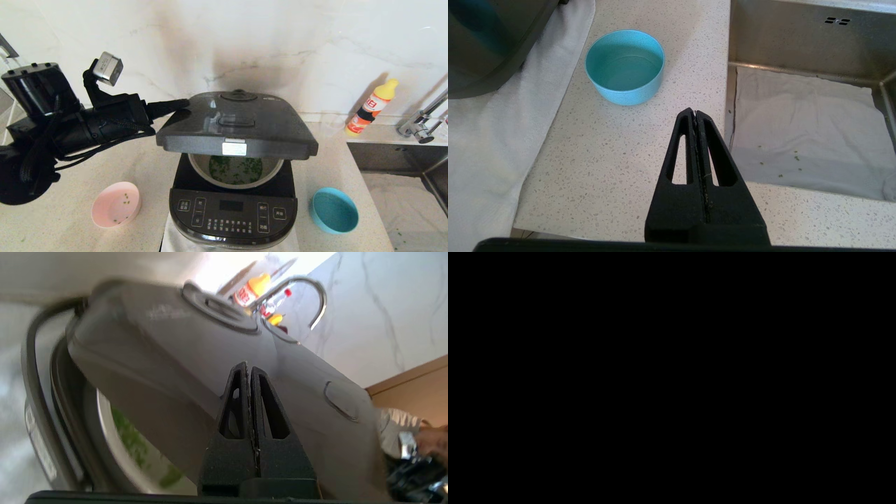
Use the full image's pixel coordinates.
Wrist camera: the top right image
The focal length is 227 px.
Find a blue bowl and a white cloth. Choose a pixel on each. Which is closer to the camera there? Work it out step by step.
Blue bowl: pixel (625, 66), depth ≈ 35.2 cm
White cloth: pixel (486, 130), depth ≈ 31.7 cm
Compare the depths: 31.7 < 35.2
Closer: white cloth
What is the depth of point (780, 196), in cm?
30.1
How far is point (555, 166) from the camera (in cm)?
30.5
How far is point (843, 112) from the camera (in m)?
0.567
